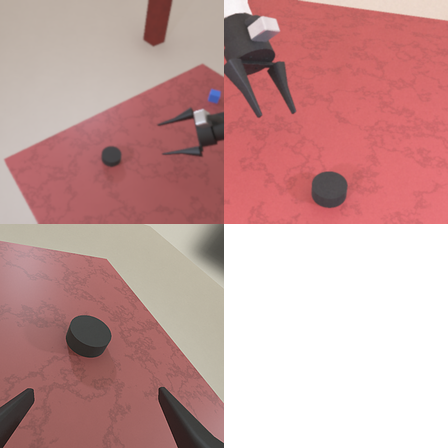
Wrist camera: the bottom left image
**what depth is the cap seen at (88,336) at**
23.3 centimeters

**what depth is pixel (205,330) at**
249.3 centimeters

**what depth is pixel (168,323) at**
222.2 centimeters

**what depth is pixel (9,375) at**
18.5 centimeters

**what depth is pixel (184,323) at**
238.2 centimeters

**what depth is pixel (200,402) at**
26.5 centimeters

